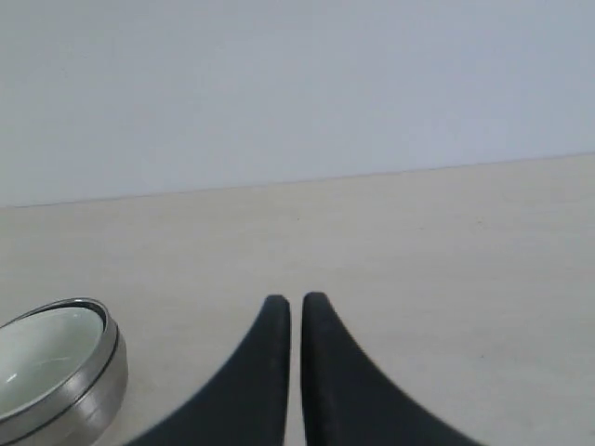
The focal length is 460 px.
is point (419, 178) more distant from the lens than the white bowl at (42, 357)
yes
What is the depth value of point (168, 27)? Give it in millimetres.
649 millimetres
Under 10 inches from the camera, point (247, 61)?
no
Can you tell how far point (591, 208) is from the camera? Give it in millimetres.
477 millimetres
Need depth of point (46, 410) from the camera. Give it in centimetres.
31.5 centimetres
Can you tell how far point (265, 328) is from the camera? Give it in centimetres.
9.5 centimetres
